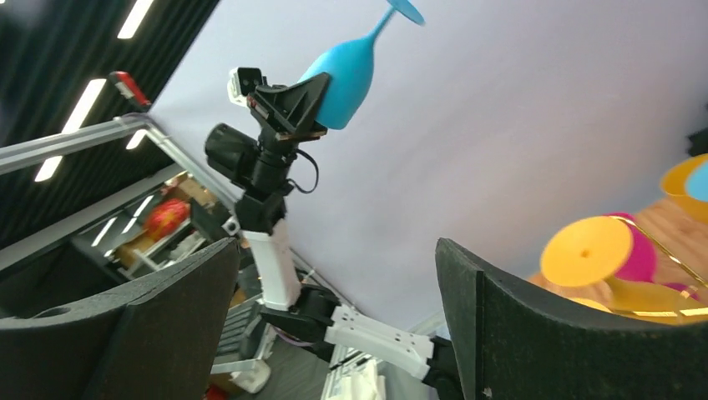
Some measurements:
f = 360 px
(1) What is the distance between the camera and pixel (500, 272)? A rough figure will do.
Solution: ~10cm
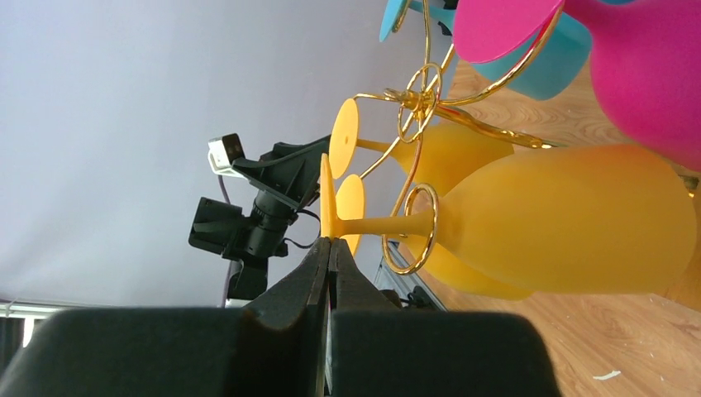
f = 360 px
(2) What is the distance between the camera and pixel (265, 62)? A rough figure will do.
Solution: ~77cm
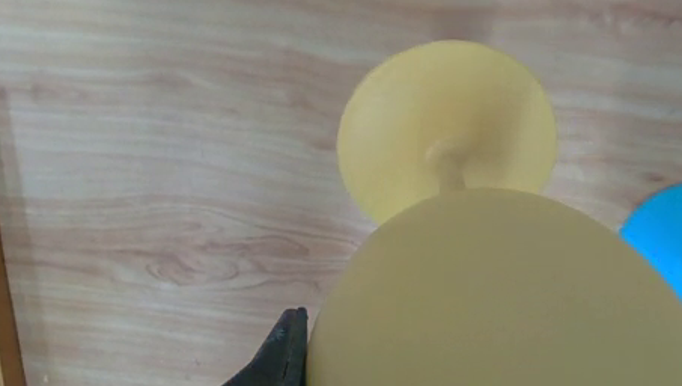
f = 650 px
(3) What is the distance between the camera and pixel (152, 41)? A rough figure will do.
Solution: ~31cm
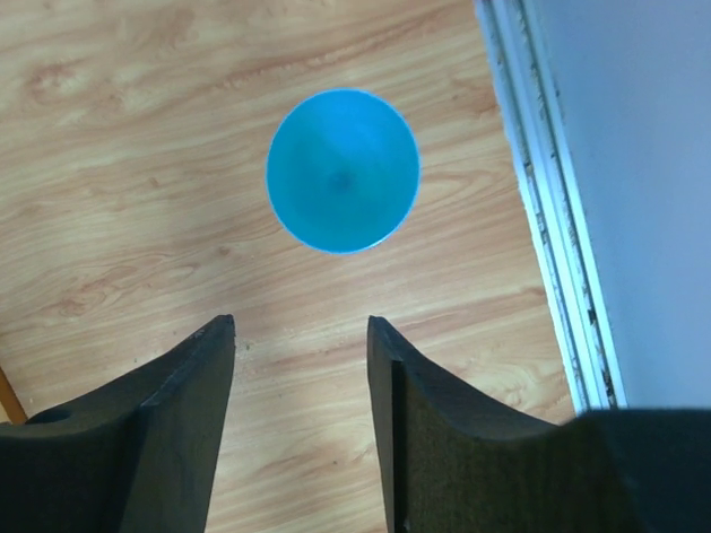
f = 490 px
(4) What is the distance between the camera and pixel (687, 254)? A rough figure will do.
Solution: ~37cm
